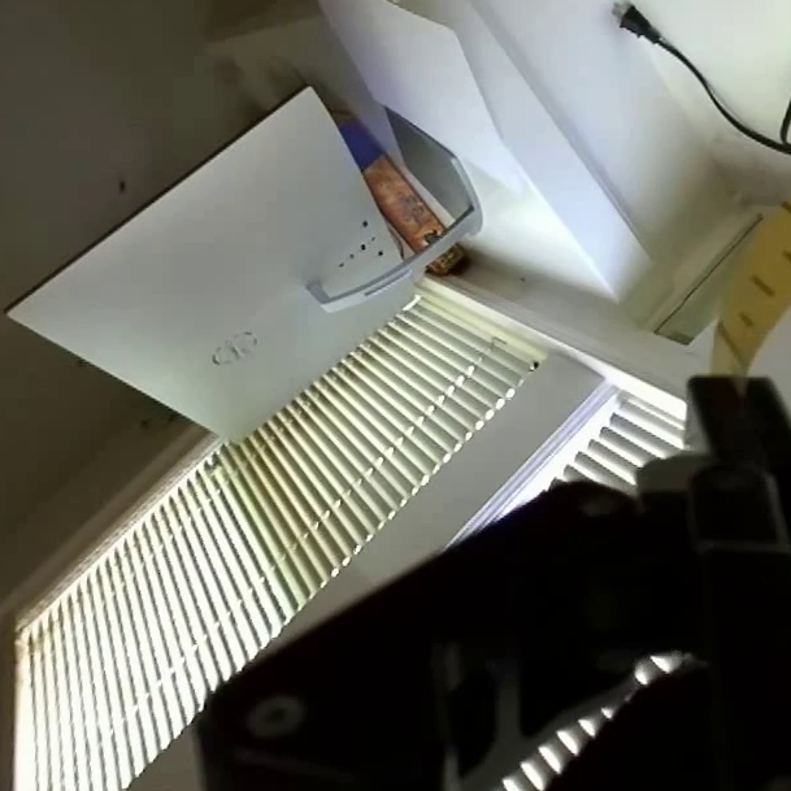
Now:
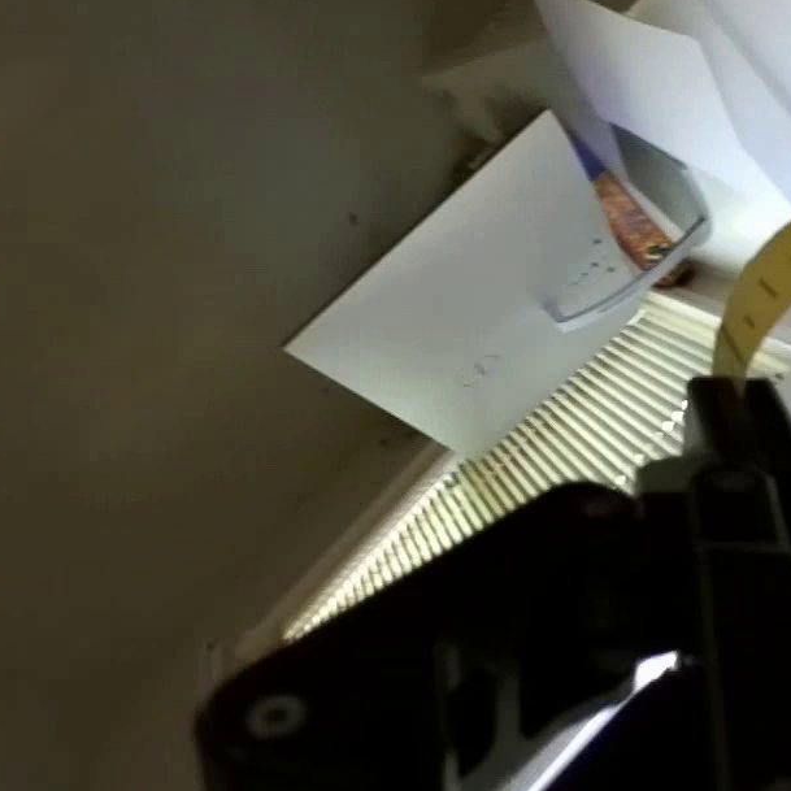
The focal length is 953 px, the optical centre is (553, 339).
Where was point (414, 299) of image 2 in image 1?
[163, 268]
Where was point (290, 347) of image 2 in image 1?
[15, 312]
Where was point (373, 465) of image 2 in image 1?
[132, 447]
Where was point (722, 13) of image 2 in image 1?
[488, 9]
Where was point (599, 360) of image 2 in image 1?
[372, 344]
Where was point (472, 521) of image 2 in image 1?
[229, 504]
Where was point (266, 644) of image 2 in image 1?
out of view
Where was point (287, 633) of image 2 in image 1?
[20, 622]
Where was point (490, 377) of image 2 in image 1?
[250, 354]
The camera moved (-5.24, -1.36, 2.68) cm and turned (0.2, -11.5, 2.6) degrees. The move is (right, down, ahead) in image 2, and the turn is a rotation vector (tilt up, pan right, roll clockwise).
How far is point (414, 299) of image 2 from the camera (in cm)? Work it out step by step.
In image 1: (163, 268)
Lens distortion: small
With the camera's turn undone = (163, 268) rotated by (-0.2, 11.5, -2.6) degrees = (369, 288)
Disparity in x = 369 - 414 = -45 px
Pixels from centre = 369 - 553 = -184 px
Depth = (focal length * move right - pixels from centre * move ahead) / disparity = (953 * (-5.24) - (-184) * 2.68) / (-45) = (-4993.72 - (-493.12)) / (-45) = -4500.6 / (-45) = 100.0 cm
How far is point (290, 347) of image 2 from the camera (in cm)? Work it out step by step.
In image 1: (15, 312)
Lens distortion: small
With the camera's turn undone = (15, 312) rotated by (-0.2, 11.5, -2.6) degrees = (244, 336)
Disparity in x = 244 - 290 = -46 px
Pixels from centre = 244 - 553 = -309 px
Depth = (focal length * move right - pixels from centre * move ahead) / disparity = (953 * (-5.24) - (-309) * 2.68) / (-46) = (-4993.72 - (-828.12)) / (-46) = -4165.6 / (-46) = 90.6 cm
